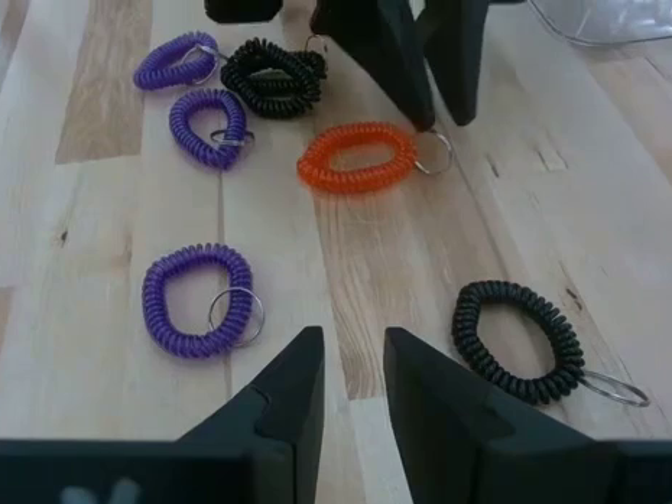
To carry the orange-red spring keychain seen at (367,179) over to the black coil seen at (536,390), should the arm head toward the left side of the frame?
no

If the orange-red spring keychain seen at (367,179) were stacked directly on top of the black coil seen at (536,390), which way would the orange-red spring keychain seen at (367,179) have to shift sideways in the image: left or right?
right

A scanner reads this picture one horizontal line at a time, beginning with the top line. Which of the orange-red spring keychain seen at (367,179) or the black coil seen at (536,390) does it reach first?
the orange-red spring keychain

